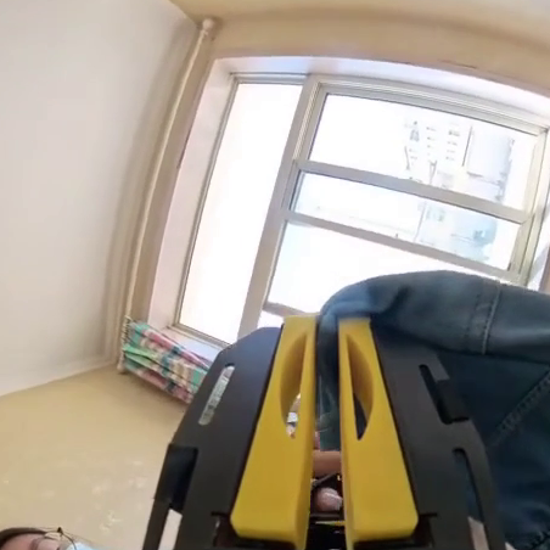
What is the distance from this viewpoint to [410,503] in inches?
2.08

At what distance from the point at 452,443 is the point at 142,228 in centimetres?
195.5

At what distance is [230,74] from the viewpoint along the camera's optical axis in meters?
1.872

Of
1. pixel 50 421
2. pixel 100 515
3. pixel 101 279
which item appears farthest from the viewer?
pixel 101 279

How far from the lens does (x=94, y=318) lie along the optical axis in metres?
1.816

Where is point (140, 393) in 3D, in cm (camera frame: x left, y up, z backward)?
(77.9, -64.3, -177.3)

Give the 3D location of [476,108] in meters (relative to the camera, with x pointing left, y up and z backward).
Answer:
(-0.899, 0.812, -1.317)

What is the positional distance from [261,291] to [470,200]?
1110mm

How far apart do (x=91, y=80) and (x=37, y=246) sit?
78.6cm

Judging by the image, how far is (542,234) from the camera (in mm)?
1100

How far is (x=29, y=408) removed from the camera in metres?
1.322

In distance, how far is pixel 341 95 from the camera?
1648mm

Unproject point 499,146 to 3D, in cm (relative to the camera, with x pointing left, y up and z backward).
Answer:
(-99.8, 62.9, -129.2)

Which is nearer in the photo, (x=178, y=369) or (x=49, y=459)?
(x=49, y=459)

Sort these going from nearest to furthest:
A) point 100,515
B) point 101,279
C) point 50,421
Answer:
point 100,515, point 50,421, point 101,279

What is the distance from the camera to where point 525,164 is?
4.050ft

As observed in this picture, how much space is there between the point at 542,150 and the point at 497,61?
0.442 m

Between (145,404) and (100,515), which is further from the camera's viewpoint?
(145,404)

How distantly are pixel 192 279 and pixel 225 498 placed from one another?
205.6 cm

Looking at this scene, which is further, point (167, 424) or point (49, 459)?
point (167, 424)

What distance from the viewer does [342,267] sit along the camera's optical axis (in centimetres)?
158.8

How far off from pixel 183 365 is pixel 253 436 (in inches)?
63.62

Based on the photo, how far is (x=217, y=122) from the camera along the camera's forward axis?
192.5 centimetres
